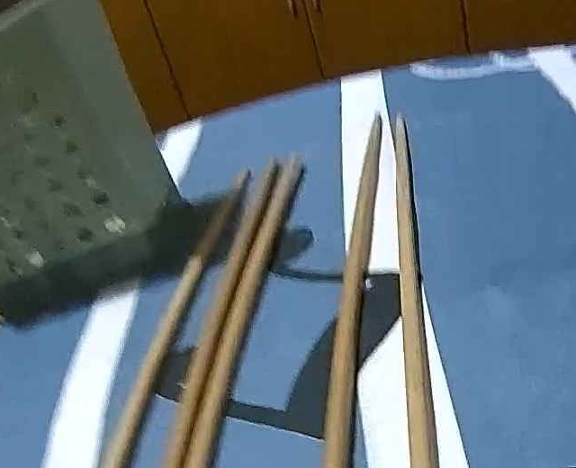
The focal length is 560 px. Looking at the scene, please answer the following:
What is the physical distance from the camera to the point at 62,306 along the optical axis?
0.28 meters

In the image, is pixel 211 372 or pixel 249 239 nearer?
pixel 211 372

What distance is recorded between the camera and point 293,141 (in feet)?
1.09

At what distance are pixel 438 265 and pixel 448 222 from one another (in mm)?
26

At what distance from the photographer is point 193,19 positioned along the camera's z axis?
4.385 ft

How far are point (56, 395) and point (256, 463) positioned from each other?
0.12 m

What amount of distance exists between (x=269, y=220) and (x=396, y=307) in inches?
3.30

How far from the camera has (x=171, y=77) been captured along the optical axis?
1.43 m

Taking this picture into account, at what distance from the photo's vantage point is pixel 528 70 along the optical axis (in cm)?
32.8

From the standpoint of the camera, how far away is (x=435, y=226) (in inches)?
8.83

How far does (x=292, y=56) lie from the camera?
1388 mm

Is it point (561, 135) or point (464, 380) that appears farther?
point (561, 135)

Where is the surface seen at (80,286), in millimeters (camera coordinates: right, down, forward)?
(-111, 22, 278)

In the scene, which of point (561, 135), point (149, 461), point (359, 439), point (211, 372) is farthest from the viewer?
point (561, 135)

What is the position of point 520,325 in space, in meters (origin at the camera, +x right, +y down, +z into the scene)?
(0.075, 0.029, 0.167)

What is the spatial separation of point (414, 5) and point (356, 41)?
169mm

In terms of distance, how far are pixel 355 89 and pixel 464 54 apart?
1.12m

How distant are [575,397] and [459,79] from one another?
0.25 meters

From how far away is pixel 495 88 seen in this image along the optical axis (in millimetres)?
316

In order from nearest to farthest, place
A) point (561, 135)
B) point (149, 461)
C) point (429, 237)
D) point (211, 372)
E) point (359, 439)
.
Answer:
point (359, 439) < point (149, 461) < point (211, 372) < point (429, 237) < point (561, 135)

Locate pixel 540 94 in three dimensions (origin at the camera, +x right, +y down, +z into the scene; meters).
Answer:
(0.141, -0.087, 0.297)

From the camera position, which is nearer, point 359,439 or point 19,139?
point 359,439

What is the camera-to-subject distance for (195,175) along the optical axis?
0.34 metres
